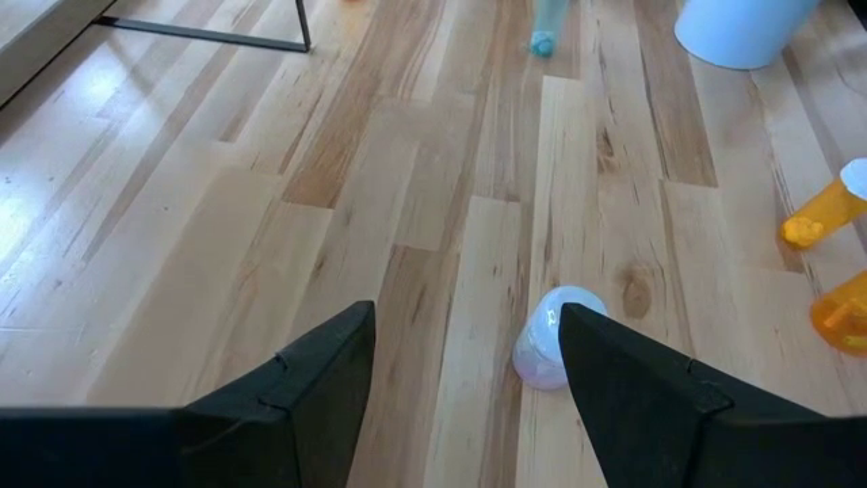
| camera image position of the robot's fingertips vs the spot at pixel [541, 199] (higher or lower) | lower |
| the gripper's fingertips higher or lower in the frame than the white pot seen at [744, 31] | lower |
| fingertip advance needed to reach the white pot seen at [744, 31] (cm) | 31.3 |
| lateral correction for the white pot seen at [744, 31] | right |
